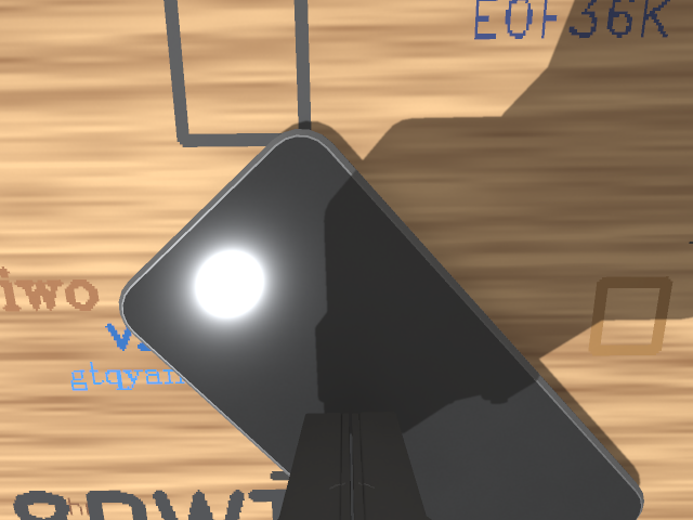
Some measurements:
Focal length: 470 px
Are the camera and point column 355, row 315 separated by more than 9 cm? Yes.
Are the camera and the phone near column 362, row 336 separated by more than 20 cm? No.
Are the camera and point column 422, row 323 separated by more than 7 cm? Yes.
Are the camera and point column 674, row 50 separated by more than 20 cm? No.
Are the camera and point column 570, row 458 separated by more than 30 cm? No.
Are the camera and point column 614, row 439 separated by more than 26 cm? No.
